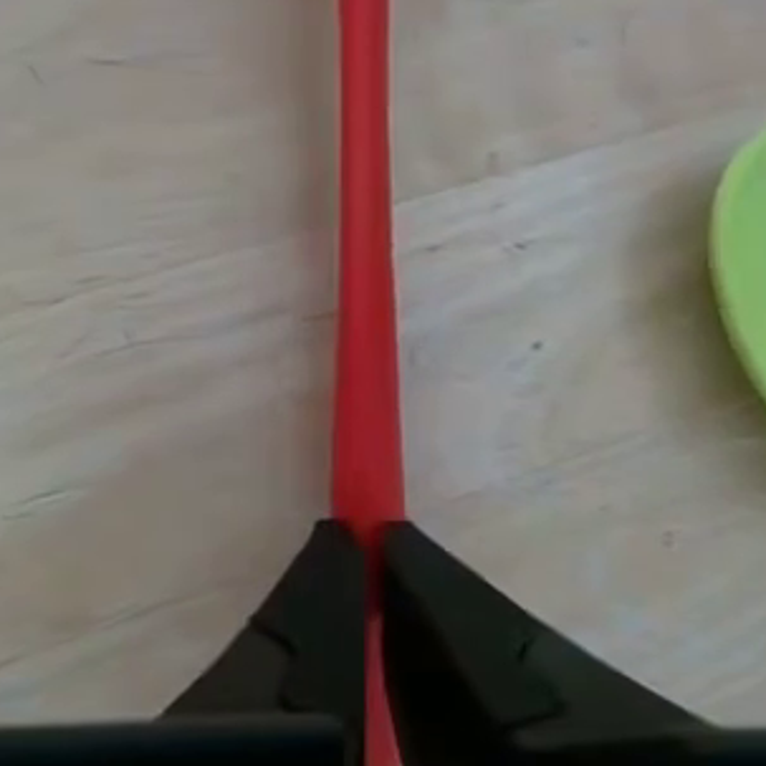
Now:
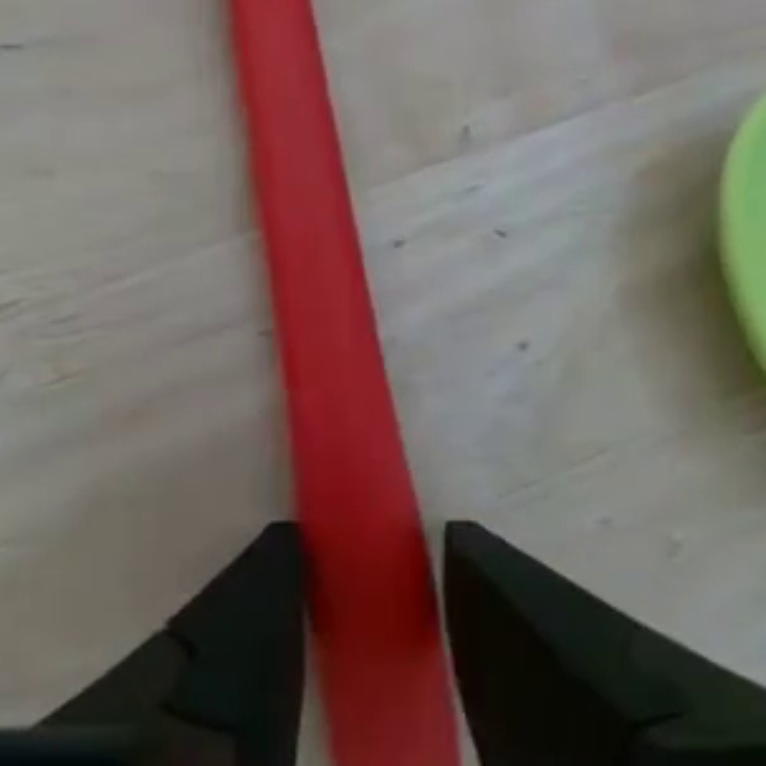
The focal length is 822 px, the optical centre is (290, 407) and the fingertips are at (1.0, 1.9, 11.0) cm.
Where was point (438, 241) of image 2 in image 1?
[465, 249]
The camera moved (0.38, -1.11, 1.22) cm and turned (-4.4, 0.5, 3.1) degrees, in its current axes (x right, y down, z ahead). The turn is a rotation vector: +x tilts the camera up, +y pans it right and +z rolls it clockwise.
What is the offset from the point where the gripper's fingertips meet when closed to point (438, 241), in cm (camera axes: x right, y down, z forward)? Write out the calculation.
Same point in image 1: (465, 249)
Lens distortion: small
With the camera's turn undone = (465, 249) rotated by (4.4, -0.5, -3.1) degrees = (450, 174)
Shift in y = 174 - 241 = -67 px
Pixels from centre = 174 - 407 = -233 px
Depth = (focal length × move down - pixels from centre × move ahead) / shift = (822 × (-1.11) - (-233) × 1.22) / (-67) = (-912.42 - (-284.26)) / (-67) = -628.16 / (-67) = 9.4 cm
Right of the camera = (x - centre x) × depth / focal length = (438 - 290) × 9.4 / 822 = 1.7 cm
Down from the camera = (y - centre y) × depth / focal length = (241 - 407) × 9.4 / 822 = -1.9 cm
Offset = (right, down, depth) - fingertips = (1.7, -1.9, 9.4) - (1.0, 1.9, 11.0) = (0.7, -3.8, -1.6) cm
Would closing now pinch that exact spot? no
